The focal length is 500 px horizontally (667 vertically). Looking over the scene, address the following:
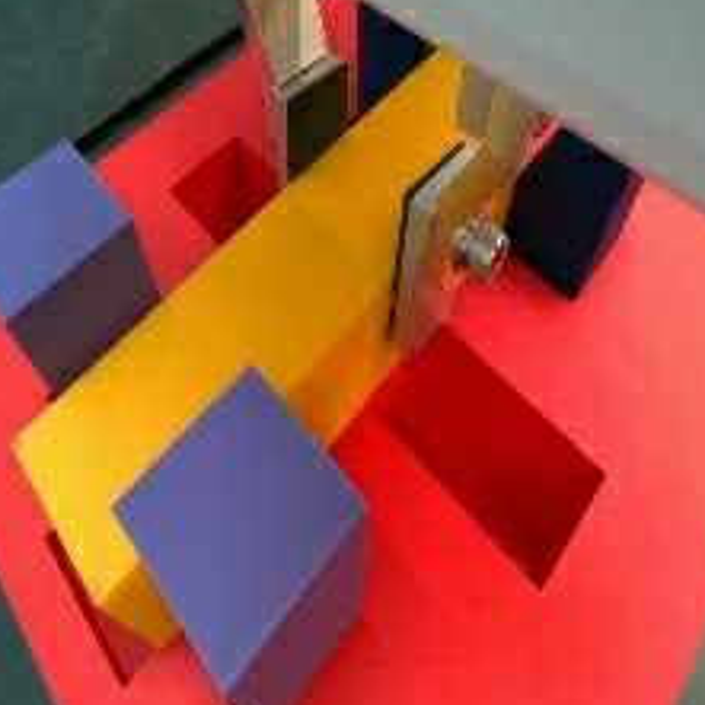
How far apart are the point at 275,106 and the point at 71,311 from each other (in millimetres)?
62

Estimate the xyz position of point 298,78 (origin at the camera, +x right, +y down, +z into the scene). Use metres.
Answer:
(-0.014, -0.053, 0.129)

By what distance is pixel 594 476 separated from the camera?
0.476 ft

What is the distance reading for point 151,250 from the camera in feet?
0.58

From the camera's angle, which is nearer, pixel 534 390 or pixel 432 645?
pixel 432 645

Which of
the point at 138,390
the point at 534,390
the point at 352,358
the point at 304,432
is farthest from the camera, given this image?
the point at 534,390

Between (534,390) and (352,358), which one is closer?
(352,358)

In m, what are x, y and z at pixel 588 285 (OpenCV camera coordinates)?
(0.079, -0.017, 0.171)

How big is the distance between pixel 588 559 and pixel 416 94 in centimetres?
11.1

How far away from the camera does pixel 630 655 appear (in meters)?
0.12

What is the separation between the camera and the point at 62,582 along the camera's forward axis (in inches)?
4.97

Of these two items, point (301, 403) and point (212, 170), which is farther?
point (212, 170)

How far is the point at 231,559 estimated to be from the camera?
2.96 inches

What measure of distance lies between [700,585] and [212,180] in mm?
193

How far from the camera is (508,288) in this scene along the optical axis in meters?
0.17

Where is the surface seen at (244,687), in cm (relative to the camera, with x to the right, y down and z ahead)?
(-1.6, 3.8, 7.3)

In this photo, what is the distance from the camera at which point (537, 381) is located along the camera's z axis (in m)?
0.15

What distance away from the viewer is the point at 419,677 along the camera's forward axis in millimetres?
118

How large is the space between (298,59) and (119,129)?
0.22 meters

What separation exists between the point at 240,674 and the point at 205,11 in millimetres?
326

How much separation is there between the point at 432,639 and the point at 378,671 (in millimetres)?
15

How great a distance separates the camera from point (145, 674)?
0.384ft

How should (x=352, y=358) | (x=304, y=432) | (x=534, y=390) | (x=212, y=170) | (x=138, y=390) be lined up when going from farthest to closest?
(x=212, y=170), (x=534, y=390), (x=352, y=358), (x=138, y=390), (x=304, y=432)
